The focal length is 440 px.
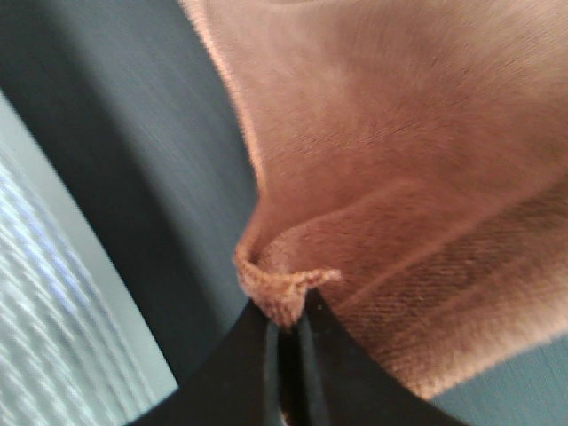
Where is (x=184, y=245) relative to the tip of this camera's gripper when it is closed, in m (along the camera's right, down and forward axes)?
(-0.055, -0.002, 0.126)

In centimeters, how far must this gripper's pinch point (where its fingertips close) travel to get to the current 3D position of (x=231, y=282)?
13.1

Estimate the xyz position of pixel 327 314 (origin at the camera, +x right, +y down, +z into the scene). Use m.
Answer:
(0.010, 0.026, 0.094)

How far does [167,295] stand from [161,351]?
3.4cm

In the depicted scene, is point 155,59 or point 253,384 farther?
point 155,59

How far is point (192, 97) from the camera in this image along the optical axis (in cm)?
23.1

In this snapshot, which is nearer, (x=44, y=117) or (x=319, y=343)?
(x=319, y=343)

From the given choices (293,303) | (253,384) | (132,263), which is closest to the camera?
(253,384)

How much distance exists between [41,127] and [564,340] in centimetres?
30.1

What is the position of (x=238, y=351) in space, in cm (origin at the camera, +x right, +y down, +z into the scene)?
(-0.8, 2.9, 8.0)

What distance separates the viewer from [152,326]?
0.258 metres

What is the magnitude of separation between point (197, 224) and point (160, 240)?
0.081 ft

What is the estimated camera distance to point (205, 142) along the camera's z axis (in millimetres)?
235

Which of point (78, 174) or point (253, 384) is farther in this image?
point (78, 174)

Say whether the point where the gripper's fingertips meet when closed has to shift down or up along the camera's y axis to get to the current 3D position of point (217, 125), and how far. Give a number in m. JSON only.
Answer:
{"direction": "up", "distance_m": 0.068}

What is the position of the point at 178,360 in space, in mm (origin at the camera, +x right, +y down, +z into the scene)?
(-61, 99, 260)

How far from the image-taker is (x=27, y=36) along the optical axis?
23.8cm

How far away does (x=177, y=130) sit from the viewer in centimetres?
23.5

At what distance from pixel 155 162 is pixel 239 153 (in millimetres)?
47

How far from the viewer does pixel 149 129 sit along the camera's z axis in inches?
9.35

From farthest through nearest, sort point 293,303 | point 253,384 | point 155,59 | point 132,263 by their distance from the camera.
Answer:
1. point 132,263
2. point 155,59
3. point 293,303
4. point 253,384

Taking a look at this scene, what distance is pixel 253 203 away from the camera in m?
0.237

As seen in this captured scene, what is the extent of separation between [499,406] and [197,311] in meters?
0.173

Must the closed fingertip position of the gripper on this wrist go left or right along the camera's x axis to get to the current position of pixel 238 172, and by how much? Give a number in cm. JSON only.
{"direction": "left", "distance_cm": 2.4}

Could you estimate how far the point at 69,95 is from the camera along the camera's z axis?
24.1cm

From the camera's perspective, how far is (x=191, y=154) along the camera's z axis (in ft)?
0.777
